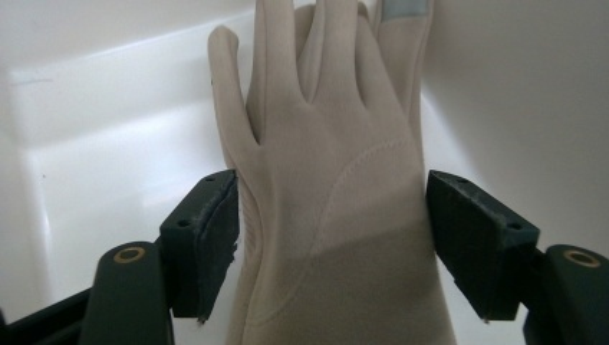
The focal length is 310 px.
How far back from the lens is the surface at (25, 190)?
A: 0.231 m B: 0.149 m
B
i need the depth for the surface at (9, 236)
A: 0.083 m B: 0.141 m C: 0.029 m D: 0.049 m
B
Range to the surface at (526, 201)?
A: 0.153 m B: 0.070 m
A
